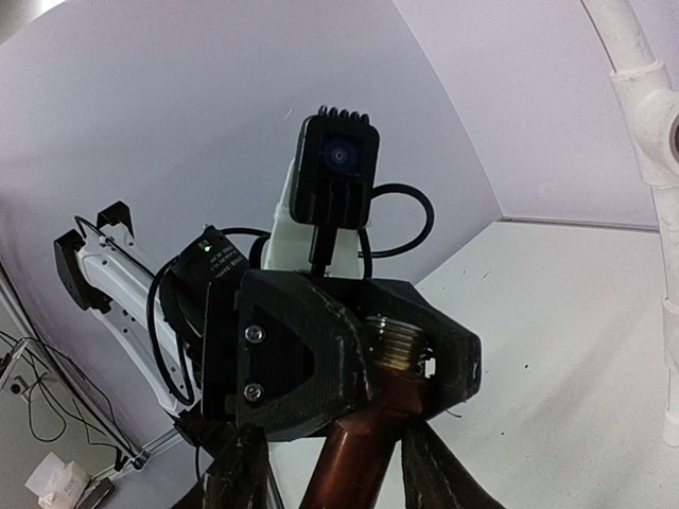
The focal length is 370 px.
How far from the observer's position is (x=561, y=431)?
1.012 ft

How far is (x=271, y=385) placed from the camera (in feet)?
0.399

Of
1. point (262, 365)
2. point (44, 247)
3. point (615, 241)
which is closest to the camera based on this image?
point (262, 365)

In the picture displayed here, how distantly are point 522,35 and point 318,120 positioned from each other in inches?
24.43

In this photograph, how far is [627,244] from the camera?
0.485m

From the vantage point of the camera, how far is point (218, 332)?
0.147 meters

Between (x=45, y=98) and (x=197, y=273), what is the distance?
648mm

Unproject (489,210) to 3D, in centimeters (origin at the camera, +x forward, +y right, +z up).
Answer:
(90.2, 41.7, 11.9)

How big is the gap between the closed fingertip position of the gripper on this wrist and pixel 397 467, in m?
0.376

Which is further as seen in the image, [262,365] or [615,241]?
[615,241]

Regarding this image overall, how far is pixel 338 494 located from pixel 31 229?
0.774 meters

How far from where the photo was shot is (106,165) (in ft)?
1.963

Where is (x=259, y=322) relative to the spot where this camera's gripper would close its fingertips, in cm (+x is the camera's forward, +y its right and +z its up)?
(3.2, -2.8, 2.7)

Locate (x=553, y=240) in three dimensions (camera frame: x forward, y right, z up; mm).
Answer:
(643, 445, 30)

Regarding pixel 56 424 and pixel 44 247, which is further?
pixel 56 424

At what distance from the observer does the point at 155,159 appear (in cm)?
63.0

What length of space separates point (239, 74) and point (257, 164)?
192 mm

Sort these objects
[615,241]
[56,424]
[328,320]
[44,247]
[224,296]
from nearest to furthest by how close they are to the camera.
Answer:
[328,320]
[224,296]
[615,241]
[44,247]
[56,424]

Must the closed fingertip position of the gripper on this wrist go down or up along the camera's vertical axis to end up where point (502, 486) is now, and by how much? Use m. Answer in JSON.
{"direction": "down", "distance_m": 0.186}

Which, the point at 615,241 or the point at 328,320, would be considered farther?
the point at 615,241

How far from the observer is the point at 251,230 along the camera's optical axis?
63.5cm

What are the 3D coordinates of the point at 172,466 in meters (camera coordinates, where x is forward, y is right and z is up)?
(0.609, -0.323, -0.427)

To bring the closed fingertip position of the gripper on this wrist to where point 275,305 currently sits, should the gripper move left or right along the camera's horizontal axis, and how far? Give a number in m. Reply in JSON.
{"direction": "left", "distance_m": 0.020}

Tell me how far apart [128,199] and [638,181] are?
0.942 metres

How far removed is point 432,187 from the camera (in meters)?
0.834

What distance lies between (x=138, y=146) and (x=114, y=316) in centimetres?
35.7

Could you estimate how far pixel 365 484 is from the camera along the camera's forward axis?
0.081m
